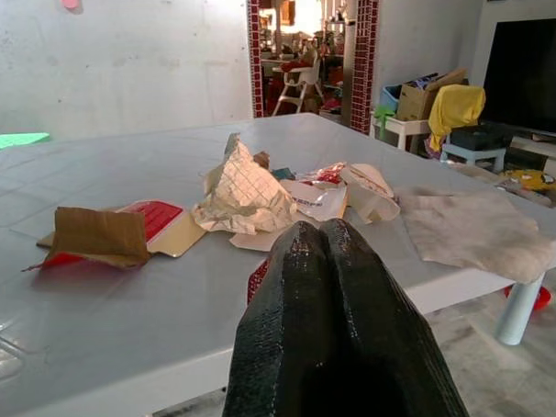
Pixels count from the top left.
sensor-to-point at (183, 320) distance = 11.8 inches
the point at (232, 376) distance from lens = 2.3 inches
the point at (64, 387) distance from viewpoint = 9.7 inches
